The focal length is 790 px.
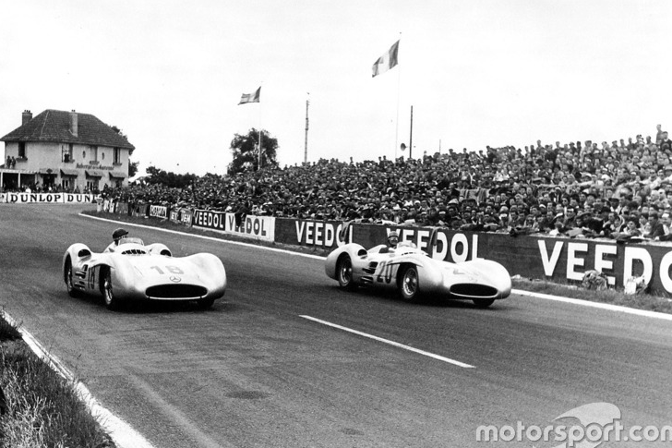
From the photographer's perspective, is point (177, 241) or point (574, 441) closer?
point (574, 441)

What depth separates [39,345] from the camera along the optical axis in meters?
7.97

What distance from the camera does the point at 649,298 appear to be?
43.4 feet

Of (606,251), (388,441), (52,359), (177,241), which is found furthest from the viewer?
(177,241)

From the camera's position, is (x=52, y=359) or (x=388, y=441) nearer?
(x=388, y=441)

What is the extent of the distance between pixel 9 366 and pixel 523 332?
6.09m

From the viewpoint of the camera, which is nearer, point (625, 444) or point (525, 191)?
point (625, 444)

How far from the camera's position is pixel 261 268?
59.8 ft

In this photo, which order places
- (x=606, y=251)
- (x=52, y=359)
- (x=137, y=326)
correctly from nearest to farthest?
(x=52, y=359) < (x=137, y=326) < (x=606, y=251)

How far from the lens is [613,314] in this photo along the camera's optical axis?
39.7 ft

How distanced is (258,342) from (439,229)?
11230 millimetres

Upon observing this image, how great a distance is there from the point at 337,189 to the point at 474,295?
1909cm

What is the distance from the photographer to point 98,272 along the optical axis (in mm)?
11248

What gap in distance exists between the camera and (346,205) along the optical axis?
26.5m

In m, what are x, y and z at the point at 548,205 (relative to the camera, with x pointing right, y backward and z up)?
(4.94, -18.32, 0.43)

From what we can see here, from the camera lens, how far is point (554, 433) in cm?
523

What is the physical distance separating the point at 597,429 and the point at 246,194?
3256 cm

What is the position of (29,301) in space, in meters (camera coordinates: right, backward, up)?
(-4.55, -11.61, -1.15)

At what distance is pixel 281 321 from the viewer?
9975 millimetres

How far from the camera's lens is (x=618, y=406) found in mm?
5961

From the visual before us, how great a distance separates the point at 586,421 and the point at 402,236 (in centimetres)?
1501

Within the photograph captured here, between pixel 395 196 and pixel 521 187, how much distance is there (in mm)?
6202

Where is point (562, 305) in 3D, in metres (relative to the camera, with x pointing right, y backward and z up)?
(3.78, -13.15, -1.36)
